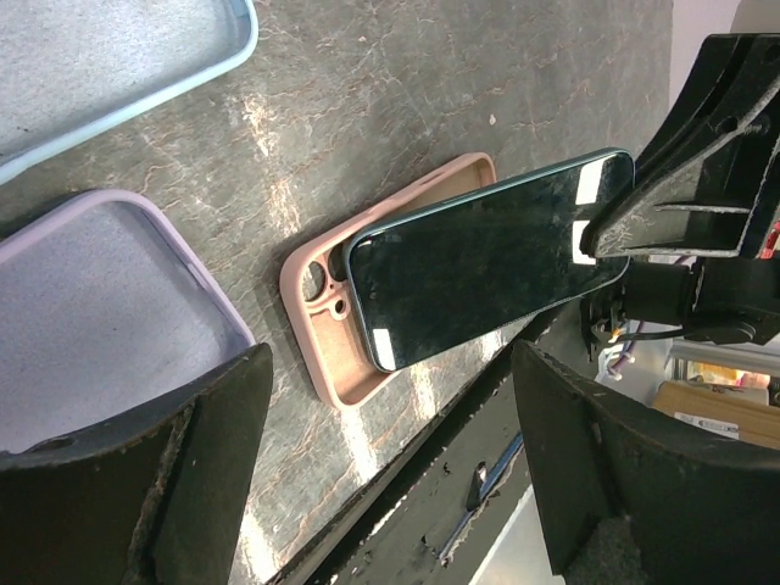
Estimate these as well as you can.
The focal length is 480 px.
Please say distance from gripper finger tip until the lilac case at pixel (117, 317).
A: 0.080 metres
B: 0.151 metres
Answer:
A
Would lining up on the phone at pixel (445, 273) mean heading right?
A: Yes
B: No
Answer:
A
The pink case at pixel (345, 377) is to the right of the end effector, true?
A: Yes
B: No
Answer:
B
